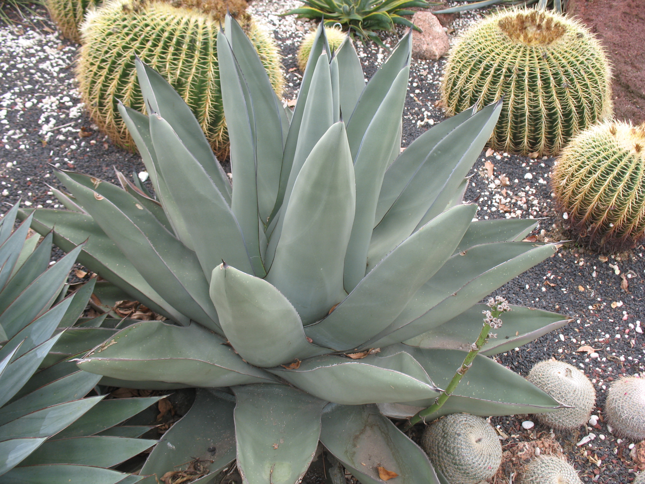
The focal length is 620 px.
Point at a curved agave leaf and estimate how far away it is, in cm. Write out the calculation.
Pixel: (316, 230)
Edges: (303, 320), (336, 123)
Size in pixels = √((336 − 303)² + (320 − 123)²) = 200 px
Real size ≈ 31.1 cm
Depth = focal length × real size ÷ size in pixels = 620 × 31.1 ÷ 200 = 96.4 cm
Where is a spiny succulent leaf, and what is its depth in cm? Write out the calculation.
Pixel: (373, 174)
Edges: (347, 290), (406, 66)
Size in pixels = √((406 − 347)² + (290 − 66)²) = 232 px
Real size ≈ 39.1 cm
Depth = focal length × real size ÷ size in pixels = 620 × 39.1 ÷ 232 = 104.5 cm
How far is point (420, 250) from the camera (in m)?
0.93
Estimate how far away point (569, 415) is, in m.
1.47
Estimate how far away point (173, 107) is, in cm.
117.6
